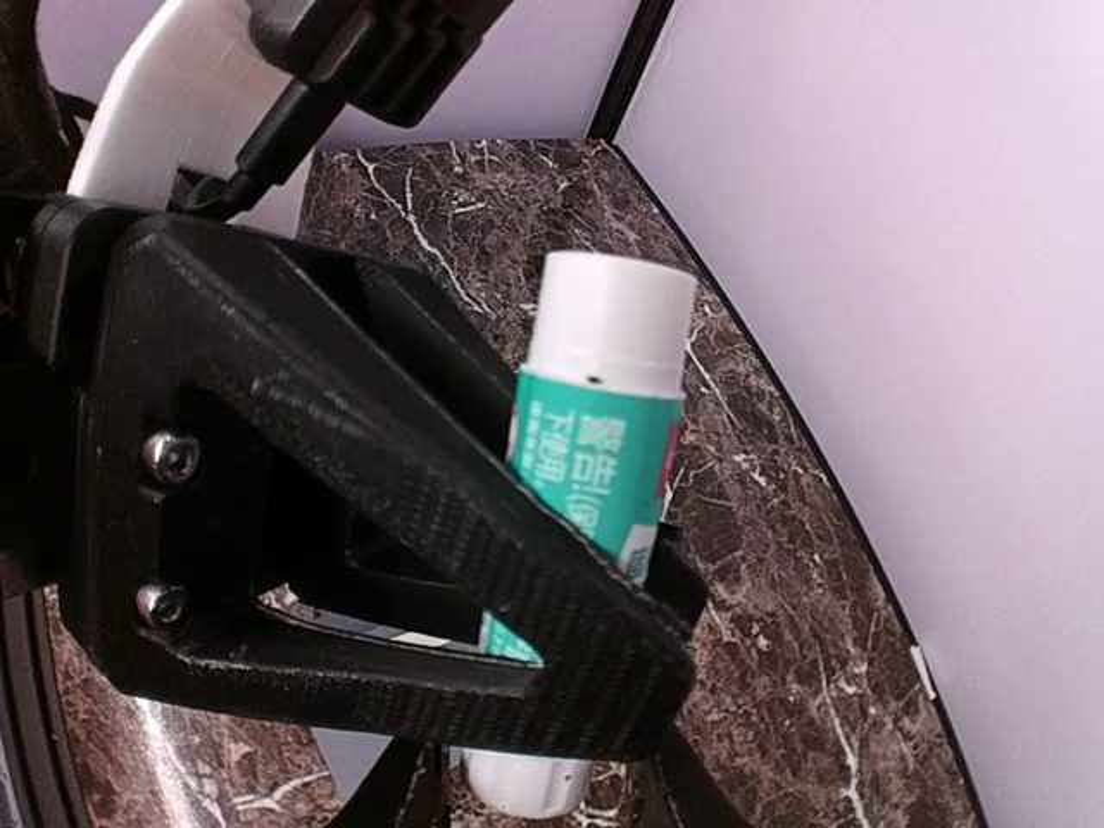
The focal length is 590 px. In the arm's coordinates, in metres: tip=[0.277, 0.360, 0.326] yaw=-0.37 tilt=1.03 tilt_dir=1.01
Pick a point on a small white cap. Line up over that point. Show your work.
Small white cap: pixel (614, 314)
Going straight down, the gripper lands at: (537, 715)
Gap right in the picture ≈ -0.009 m, after correcting for the viewing angle (in raw pixels, the point is right of the landing spot)
Gap up in the picture ≈ 0.037 m
Picture right, in the arm's axes = (cos(yaw), sin(yaw)) = (cos(-0.37), sin(-0.37)) = (0.932, -0.362)
Picture up, in the arm's axes = (-sin(yaw), cos(yaw)) = (0.362, 0.932)
Move = gap right · picture right + gap up · picture up = -0.009 · (0.932, -0.362) + 0.037 · (0.362, 0.932) = (0.005, 0.038) m
New position = tip + move = (0.277, 0.360) + (0.005, 0.038) = (0.282, 0.398) m
Distance to move = √(0.005² + 0.038²) = 0.038 m
Lined up before moving (within 0.02 m)? 0.038 ≥ 0.02, so no
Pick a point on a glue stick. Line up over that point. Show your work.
Glue stick: pixel (599, 383)
Going straight down, the gripper lands at: (537, 715)
Gap right in the picture ≈ -0.009 m, after correcting for the viewing angle (in raw pixels, the point is right of the landing spot)
Gap up in the picture ≈ 0.031 m
Picture right, in the arm's axes = (cos(yaw), sin(yaw)) = (cos(-0.37), sin(-0.37)) = (0.932, -0.362)
Picture up, in the arm's axes = (-sin(yaw), cos(yaw)) = (0.362, 0.932)
Move = gap right · picture right + gap up · picture up = -0.009 · (0.932, -0.362) + 0.031 · (0.362, 0.932) = (0.003, 0.032) m
New position = tip + move = (0.277, 0.360) + (0.003, 0.032) = (0.280, 0.392) m
Distance to move = √(0.003² + 0.032²) = 0.032 m
Lined up before moving (within 0.02 m)? 0.032 ≥ 0.02, so no
